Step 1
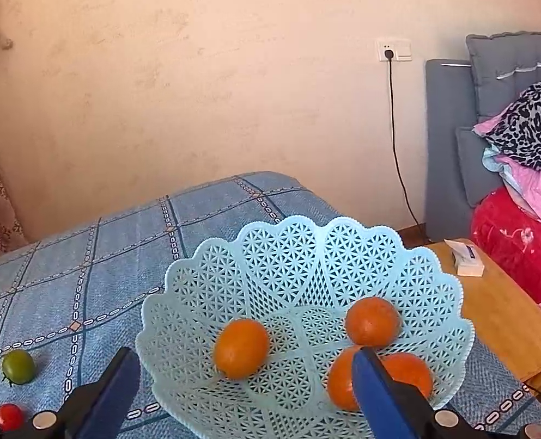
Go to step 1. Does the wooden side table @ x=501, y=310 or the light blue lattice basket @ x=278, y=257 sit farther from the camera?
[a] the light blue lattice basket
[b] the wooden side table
[b] the wooden side table
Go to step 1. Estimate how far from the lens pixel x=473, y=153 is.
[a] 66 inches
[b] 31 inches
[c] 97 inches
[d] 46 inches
[d] 46 inches
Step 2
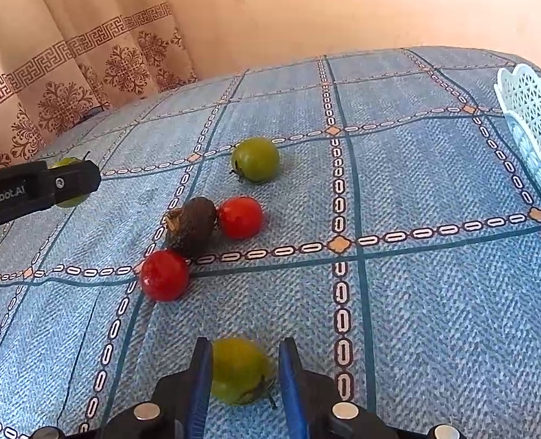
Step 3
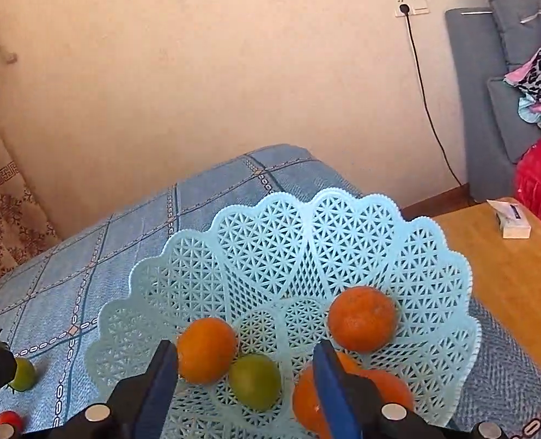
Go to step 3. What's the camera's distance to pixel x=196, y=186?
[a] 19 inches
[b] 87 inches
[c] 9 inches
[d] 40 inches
[a] 19 inches
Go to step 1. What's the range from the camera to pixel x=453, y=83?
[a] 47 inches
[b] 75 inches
[a] 47 inches
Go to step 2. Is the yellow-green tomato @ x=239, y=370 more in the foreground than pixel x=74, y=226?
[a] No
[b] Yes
[b] Yes
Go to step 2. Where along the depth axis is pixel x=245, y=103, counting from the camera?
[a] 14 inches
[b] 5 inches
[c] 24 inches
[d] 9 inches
[a] 14 inches
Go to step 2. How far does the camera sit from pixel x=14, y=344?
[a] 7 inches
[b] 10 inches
[a] 7 inches
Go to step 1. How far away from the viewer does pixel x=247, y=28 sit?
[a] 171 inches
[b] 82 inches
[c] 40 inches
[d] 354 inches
[c] 40 inches
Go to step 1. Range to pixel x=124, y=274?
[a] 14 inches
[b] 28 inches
[a] 14 inches
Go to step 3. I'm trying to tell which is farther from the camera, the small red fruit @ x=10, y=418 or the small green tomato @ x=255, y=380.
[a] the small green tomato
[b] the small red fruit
[b] the small red fruit
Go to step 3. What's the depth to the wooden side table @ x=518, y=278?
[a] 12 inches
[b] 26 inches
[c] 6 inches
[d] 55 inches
[b] 26 inches
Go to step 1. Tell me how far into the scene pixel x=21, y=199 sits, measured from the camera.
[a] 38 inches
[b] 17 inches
[a] 38 inches
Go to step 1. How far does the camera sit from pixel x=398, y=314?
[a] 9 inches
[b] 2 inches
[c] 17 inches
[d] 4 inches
[a] 9 inches
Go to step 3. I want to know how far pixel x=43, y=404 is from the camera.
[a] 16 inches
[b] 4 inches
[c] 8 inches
[c] 8 inches
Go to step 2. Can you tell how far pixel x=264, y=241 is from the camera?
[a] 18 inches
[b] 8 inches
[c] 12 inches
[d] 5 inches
[b] 8 inches
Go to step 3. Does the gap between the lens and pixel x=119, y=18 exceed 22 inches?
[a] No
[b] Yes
[b] Yes
